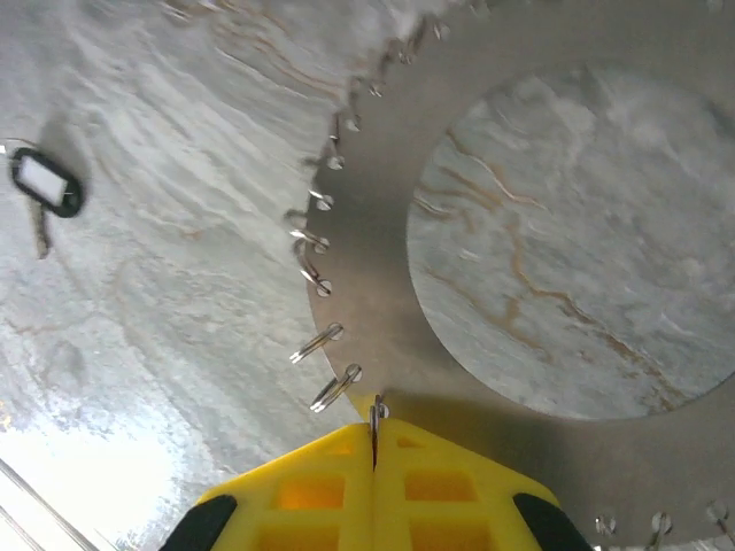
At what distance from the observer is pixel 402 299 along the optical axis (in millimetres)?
151

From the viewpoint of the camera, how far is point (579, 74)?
0.124 m

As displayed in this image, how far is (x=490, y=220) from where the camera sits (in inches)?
5.38

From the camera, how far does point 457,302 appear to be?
5.63 inches

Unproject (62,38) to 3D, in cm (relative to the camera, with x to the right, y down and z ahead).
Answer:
(-14.4, -11.2, 20.9)

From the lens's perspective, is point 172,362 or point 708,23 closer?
point 708,23

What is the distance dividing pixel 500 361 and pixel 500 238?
38 mm

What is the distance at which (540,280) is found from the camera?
5.21 inches

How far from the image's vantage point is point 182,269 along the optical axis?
0.625 ft

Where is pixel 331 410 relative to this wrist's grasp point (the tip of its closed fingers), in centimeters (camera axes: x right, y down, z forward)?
(-1.5, 1.4, 7.3)

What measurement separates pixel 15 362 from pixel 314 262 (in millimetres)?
204

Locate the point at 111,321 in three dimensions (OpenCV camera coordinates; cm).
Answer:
(-12.2, 2.2, 21.2)

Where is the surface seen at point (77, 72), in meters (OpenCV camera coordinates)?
(-0.136, -0.095, 0.207)

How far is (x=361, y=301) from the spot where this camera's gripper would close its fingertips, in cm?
7.0

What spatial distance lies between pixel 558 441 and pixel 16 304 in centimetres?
27.4

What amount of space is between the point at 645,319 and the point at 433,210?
0.068 meters

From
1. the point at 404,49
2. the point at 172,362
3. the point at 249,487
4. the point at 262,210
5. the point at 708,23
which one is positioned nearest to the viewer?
the point at 249,487

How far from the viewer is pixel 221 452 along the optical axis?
19.0 centimetres

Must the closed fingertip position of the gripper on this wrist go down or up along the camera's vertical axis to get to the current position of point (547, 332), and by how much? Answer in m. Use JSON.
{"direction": "up", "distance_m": 0.019}

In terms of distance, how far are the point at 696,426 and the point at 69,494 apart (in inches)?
11.26

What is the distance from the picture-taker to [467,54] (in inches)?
5.30

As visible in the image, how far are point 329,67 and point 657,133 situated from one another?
103 mm

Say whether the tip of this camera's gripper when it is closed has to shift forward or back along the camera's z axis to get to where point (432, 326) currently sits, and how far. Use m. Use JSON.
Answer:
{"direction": "forward", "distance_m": 0.054}

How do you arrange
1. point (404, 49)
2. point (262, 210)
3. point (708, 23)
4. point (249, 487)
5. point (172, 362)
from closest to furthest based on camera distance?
point (249, 487) < point (708, 23) < point (404, 49) < point (262, 210) < point (172, 362)

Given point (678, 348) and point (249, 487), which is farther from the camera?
point (678, 348)

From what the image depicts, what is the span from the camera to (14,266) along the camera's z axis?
0.241 m
